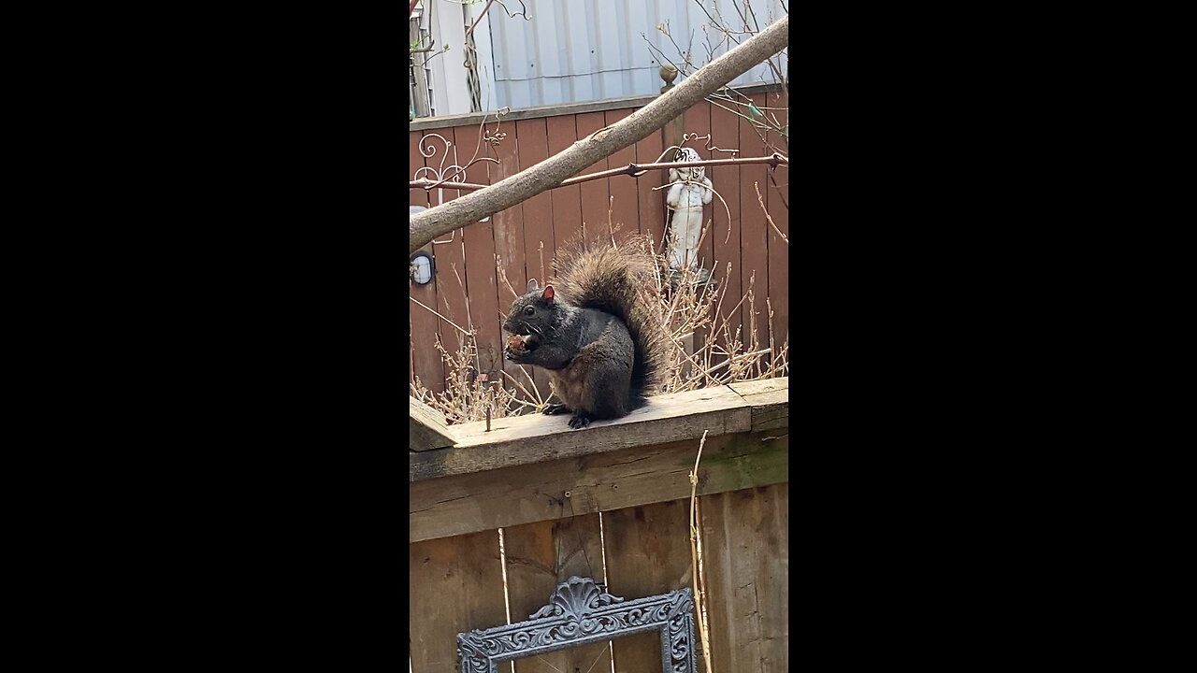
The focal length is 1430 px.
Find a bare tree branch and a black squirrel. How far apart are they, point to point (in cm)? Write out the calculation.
Bare tree branch: pixel (595, 141), depth ~ 207.7 cm
Black squirrel: pixel (594, 332), depth ~ 209.5 cm
Offset in the image plane ~ 27.6 cm
Depth offset = 209.5 - 207.7 = 1.8 cm
Straight-line distance = sqrt(offset in the image plane**2 + depth offset**2) = sqrt(27.6**2 + 1.8**2) = 27.7 cm
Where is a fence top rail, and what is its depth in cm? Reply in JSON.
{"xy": [606, 435], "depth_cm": 207.5}
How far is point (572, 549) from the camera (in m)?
2.134
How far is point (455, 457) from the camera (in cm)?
201.0
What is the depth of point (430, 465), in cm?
199.5
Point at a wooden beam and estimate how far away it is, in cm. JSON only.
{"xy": [595, 484], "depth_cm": 211.3}
